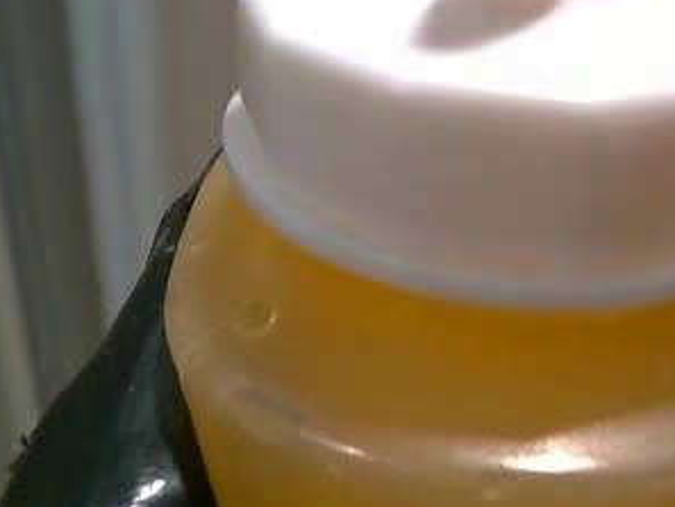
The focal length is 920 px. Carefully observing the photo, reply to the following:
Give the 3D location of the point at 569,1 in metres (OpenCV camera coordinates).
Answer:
(0.016, -0.017, 0.060)

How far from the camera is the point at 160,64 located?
0.867 feet

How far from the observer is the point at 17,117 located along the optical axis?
1.185ft

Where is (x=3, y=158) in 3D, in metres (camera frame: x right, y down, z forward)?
(-0.141, -0.042, 0.398)

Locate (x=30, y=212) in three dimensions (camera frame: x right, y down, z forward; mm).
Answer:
(-128, -18, 396)

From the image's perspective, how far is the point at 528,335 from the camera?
5.5 cm

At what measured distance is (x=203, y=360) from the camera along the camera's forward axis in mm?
61

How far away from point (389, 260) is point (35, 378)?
46.2cm

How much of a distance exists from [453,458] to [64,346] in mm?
402

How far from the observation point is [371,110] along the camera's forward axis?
0.053 meters

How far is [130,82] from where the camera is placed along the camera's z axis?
10.75 inches

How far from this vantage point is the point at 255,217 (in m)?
0.063

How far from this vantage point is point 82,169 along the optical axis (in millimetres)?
374

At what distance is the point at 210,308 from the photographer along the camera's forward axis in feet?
0.207

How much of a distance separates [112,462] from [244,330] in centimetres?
1.1

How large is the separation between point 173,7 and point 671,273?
222 millimetres
